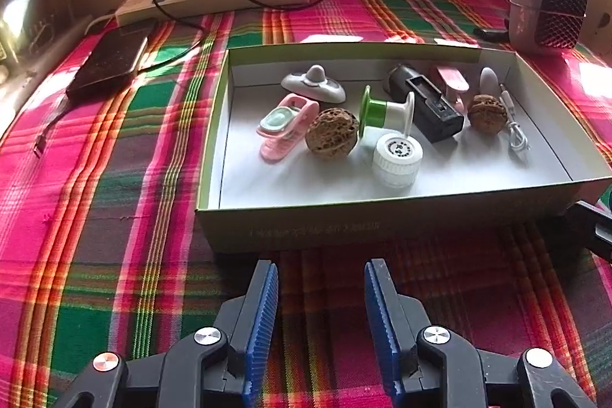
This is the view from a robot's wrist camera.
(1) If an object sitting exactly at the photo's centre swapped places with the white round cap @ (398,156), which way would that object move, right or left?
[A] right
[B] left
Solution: [A]
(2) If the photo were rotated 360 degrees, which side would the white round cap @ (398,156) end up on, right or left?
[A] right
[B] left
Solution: [A]
